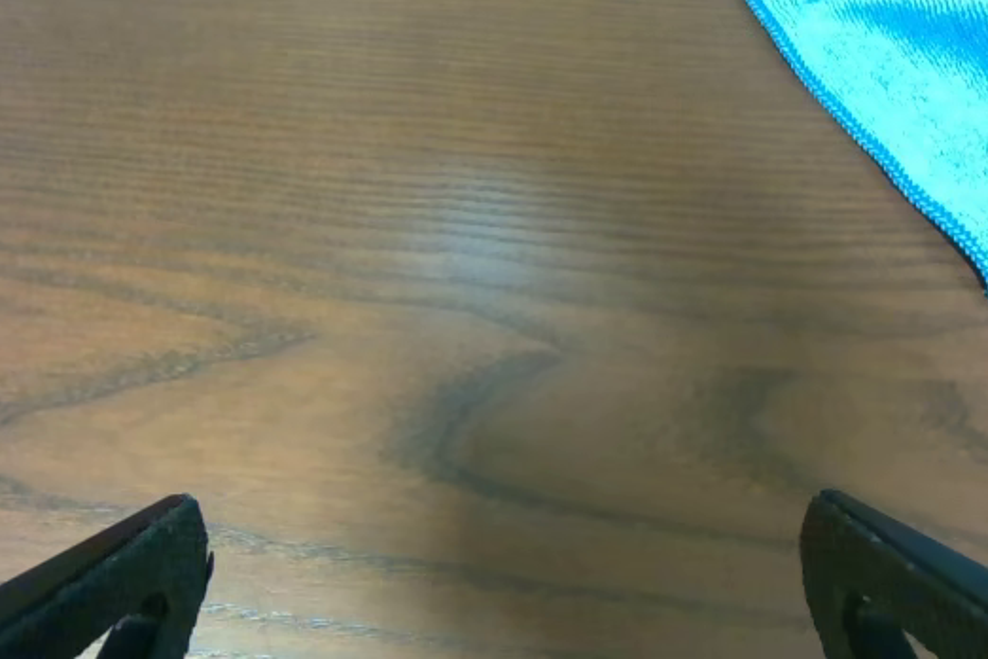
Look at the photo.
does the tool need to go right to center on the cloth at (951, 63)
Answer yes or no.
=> Yes
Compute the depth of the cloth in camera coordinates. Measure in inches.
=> Approximately 9.5 inches
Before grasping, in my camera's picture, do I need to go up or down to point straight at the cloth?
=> Up
